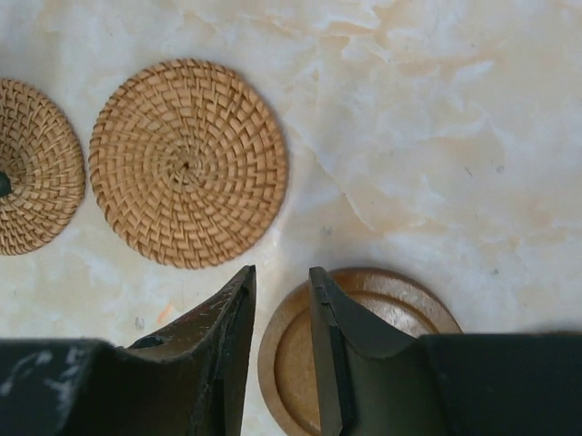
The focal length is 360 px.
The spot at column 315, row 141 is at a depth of 18 centimetres.
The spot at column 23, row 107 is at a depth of 19 centimetres.
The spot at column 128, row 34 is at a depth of 18 centimetres.
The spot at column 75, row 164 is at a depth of 19 centimetres.
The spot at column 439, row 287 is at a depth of 18 centimetres.
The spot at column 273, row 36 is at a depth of 18 centimetres.
